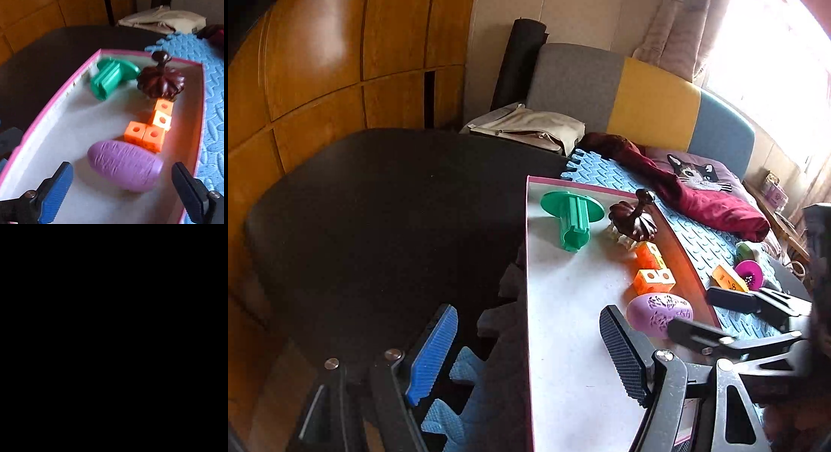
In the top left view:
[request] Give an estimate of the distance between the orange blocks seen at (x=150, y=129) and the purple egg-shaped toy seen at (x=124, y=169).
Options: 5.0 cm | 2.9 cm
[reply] 5.0 cm
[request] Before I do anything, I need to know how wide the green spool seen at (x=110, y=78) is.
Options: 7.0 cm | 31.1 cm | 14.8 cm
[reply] 7.0 cm
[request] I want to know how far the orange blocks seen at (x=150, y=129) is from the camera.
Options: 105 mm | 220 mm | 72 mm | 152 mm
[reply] 152 mm
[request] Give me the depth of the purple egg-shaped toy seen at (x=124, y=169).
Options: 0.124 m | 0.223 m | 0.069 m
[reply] 0.124 m
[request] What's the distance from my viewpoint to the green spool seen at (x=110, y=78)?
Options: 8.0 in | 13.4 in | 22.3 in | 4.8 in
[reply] 8.0 in
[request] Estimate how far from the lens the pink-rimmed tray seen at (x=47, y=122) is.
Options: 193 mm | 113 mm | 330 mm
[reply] 193 mm
